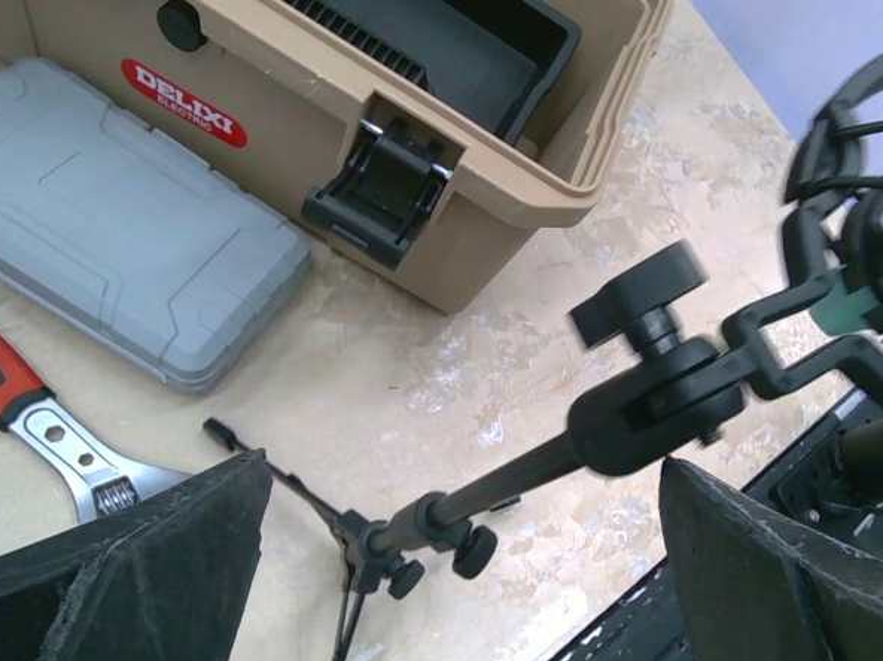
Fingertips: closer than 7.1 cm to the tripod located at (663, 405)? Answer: yes
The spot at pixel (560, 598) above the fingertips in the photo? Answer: no
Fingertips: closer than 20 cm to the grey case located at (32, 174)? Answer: no
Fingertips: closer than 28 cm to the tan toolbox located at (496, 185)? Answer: yes
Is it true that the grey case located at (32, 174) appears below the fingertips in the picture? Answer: no
